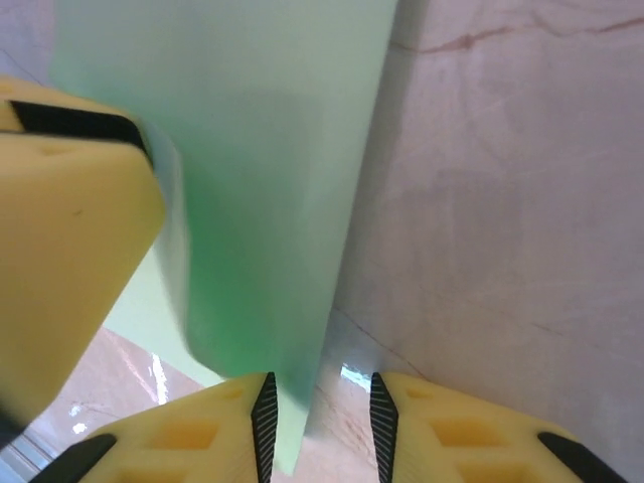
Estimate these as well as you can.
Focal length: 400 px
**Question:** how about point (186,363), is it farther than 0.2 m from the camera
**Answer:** nope

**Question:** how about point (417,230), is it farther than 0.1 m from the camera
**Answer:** nope

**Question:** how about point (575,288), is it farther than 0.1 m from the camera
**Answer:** nope

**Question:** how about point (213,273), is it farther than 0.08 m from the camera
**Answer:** yep

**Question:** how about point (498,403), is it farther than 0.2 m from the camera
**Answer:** nope

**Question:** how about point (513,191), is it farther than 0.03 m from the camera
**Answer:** yep

